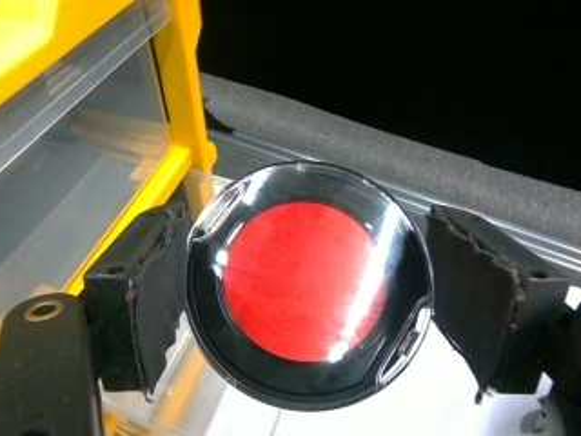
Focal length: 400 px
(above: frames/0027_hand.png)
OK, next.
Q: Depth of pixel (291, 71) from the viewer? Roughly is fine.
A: ~52in
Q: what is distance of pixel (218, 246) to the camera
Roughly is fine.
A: ~3in
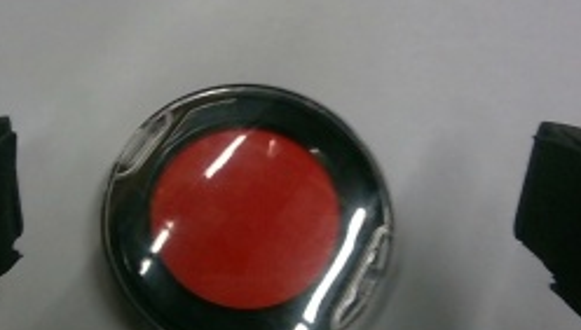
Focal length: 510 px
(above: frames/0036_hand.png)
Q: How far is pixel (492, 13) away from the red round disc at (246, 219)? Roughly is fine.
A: ~4in
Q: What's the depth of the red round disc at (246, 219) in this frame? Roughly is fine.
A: ~4in
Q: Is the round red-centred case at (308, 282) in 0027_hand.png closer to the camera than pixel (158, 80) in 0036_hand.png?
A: yep
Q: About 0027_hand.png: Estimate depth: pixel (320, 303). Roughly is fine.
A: ~3in
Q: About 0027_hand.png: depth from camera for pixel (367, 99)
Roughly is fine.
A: ~51in
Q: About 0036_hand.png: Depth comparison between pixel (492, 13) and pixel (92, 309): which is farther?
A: pixel (492, 13)
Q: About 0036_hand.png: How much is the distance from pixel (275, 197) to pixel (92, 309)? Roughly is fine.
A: ~2in
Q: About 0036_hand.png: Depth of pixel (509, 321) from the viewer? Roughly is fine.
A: ~5in
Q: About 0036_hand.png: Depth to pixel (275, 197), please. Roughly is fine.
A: ~4in
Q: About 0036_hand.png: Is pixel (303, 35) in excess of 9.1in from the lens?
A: nope
